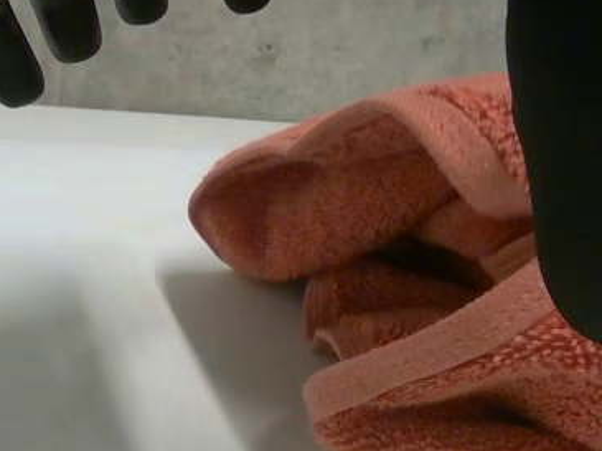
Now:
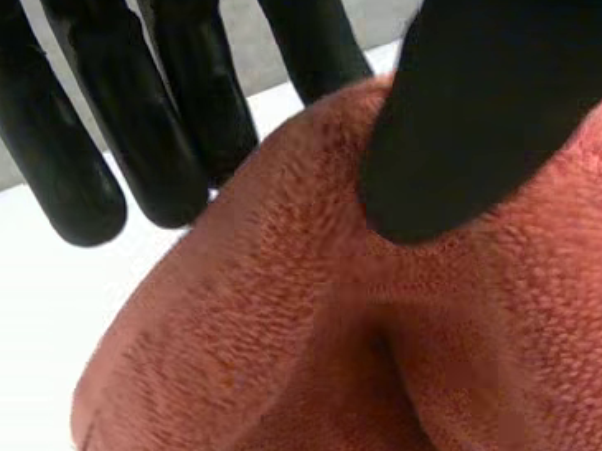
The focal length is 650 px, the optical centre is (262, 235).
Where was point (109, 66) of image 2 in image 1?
moved
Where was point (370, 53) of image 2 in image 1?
hidden
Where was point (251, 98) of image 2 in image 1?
[202, 118]
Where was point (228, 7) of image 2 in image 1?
[216, 8]
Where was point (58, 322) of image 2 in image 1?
out of view
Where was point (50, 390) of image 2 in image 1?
out of view
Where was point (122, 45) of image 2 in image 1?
moved
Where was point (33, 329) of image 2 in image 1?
out of view
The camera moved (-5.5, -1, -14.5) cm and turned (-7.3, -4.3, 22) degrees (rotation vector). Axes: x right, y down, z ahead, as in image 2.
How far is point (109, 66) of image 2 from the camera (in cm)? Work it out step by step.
In image 1: it moved, so can't triangulate
Depth by eye ≈ 13.1 cm
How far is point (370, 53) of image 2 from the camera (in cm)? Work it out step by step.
In image 1: hidden, so can't triangulate
Depth by eye ≈ 84.0 cm
